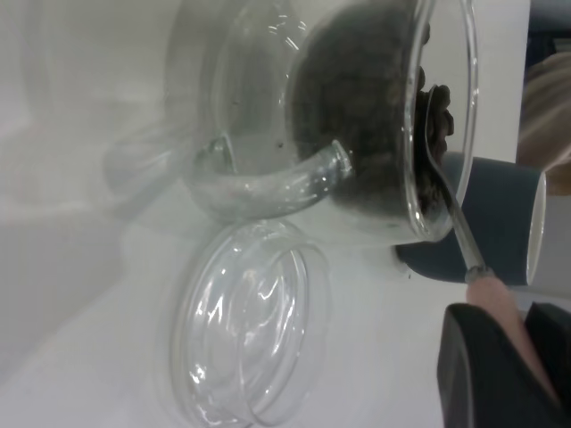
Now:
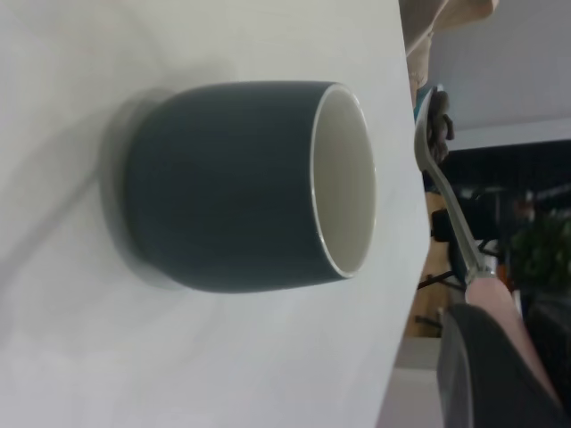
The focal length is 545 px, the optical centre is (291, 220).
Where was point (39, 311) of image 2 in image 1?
[362, 242]
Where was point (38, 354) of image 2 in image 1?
[356, 264]
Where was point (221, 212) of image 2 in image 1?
[469, 221]
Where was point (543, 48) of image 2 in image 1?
out of view
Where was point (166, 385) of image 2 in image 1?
[378, 329]
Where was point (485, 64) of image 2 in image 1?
[556, 241]
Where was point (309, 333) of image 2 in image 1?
[428, 363]
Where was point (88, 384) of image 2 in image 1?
[361, 297]
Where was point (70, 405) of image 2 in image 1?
[355, 302]
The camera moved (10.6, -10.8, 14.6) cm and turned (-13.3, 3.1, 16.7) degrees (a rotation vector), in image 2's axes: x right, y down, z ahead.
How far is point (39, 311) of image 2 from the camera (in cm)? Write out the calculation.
Match in image 1: (362, 242)
Lens distortion: small
Without the rotation = (362, 242) rotated by (13.3, -3.1, -16.7) degrees = (318, 99)
Parallax in x = 318 − 39 = 279 px
Pixels from centre = 318 − 291 = 27 px
Depth = (focal length × move right − pixels from centre × move ahead) / parallax = (545 × 10.6 − 27 × 14.6) / 279 = (5777 − 394.2) / 279 = 5382.8 / 279 = 19.3 cm
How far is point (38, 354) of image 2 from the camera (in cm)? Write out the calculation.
Match in image 1: (356, 264)
Lens distortion: small
Without the rotation = (356, 264) rotated by (13.3, -3.1, -16.7) degrees = (319, 122)
Parallax in x = 319 − 38 = 281 px
Pixels from centre = 319 − 291 = 28 px
Depth = (focal length × move right − pixels from centre × move ahead) / parallax = (545 × 10.6 − 28 × 14.6) / 281 = (5777 − 408.8) / 281 = 5368.2 / 281 = 19.1 cm
